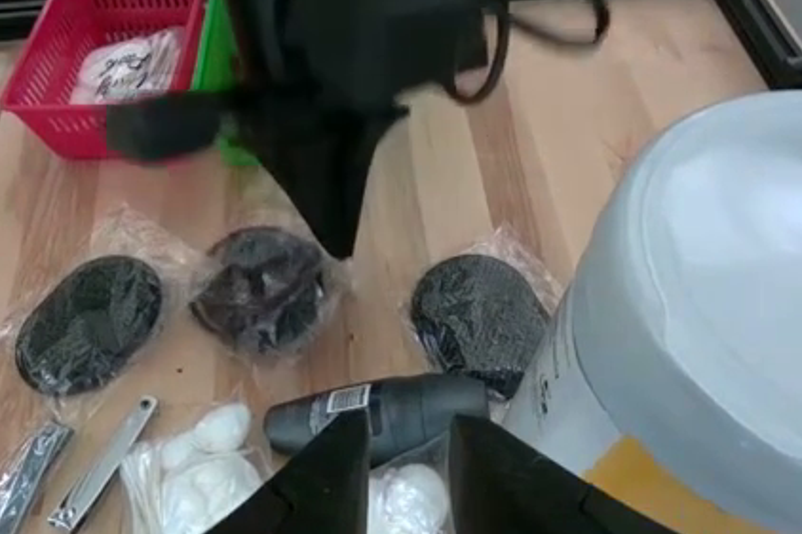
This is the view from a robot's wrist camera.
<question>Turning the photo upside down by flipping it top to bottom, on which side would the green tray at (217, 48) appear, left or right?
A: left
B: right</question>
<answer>A</answer>
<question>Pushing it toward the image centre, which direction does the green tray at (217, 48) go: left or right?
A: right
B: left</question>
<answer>A</answer>
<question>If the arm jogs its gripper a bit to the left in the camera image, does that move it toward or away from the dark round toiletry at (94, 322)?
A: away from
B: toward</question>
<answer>B</answer>
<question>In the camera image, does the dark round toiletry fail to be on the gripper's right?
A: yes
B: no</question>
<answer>A</answer>
